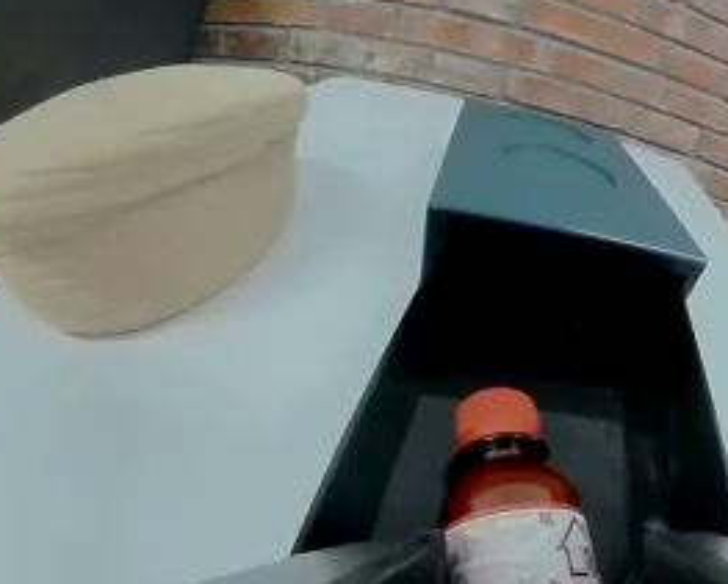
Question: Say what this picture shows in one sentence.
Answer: A gripper's view of a capped bottle in a dark open container, beside a beige creased object on a pale surface in front of a brick wall.

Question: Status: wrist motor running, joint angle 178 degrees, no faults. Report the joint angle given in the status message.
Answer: The joint angle is 178 degrees.

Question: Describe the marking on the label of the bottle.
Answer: The pale label has the outline of an arrow pointing up towards the cap.

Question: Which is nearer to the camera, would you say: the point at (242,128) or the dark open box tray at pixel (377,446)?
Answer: The dark open box tray at pixel (377,446) is nearer the lens.

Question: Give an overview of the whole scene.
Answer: A brown bottle with an orange-red cap is in a dark open box, with the gripper's dark fingers at the bottom edge of the view. To the left, a beige, rounded object with a creased surface sits on a pale surface. A brick wall runs along the back.

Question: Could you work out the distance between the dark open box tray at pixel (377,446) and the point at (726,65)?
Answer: About 79.2 cm, straight-line.

